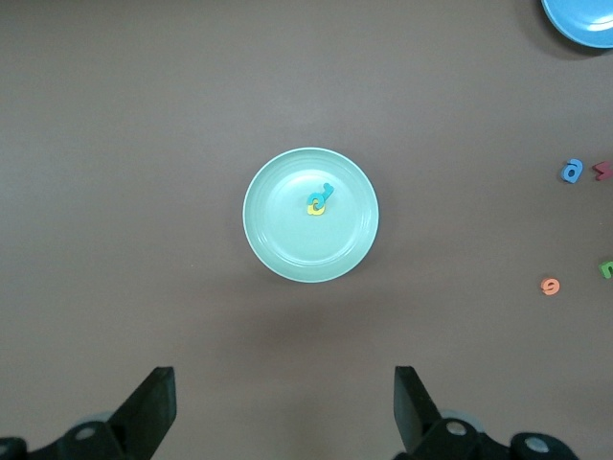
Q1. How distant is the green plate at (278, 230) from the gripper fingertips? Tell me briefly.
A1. About 0.402 m from the green plate at (278, 230).

